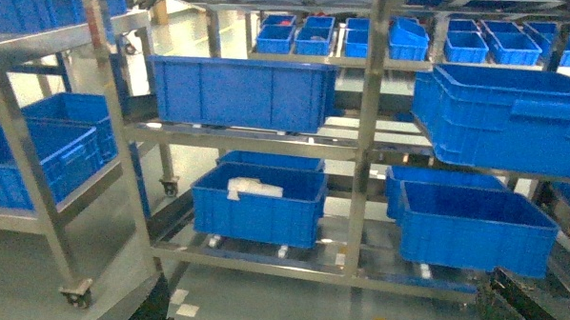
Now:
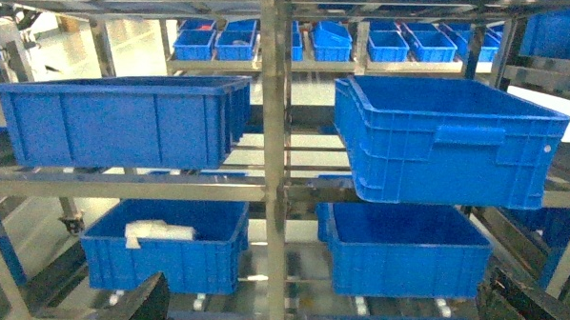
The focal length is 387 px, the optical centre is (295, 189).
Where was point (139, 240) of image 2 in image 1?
[239, 193]
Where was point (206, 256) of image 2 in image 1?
[292, 212]
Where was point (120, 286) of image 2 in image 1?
[218, 231]
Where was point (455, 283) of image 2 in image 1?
[518, 260]
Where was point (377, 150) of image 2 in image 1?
[459, 119]
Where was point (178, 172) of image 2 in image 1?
[283, 133]
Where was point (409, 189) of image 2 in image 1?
[484, 154]
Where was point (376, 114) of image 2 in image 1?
[462, 88]
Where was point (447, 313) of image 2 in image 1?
hidden
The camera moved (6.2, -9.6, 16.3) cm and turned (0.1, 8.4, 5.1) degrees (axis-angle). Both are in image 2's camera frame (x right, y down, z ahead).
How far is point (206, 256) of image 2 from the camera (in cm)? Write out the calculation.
Match in image 1: (292, 212)
Lens distortion: small
Without the rotation = (292, 212) rotated by (-0.1, -8.4, -5.1) degrees = (237, 216)
Shift in y = 216 - 256 = -40 px
Pixels from centre = 216 - 189 = 27 px
Depth = (focal length * move down - pixels from centre * move ahead) / shift = (387 * (-9.6) - 27 * 16.3) / (-40) = (-3715.2 - 440.1) / (-40) = -4155.3 / (-40) = 103.9 cm
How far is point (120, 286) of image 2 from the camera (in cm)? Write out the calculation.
Match in image 1: (218, 231)
Lens distortion: small
Without the rotation = (218, 231) rotated by (-0.1, -8.4, -5.1) degrees = (161, 243)
Shift in y = 243 - 286 = -43 px
Pixels from centre = 243 - 189 = 54 px
Depth = (focal length * move down - pixels from centre * move ahead) / shift = (387 * (-9.6) - 54 * 16.3) / (-43) = (-3715.2 - 880.2) / (-43) = -4595.4 / (-43) = 106.9 cm
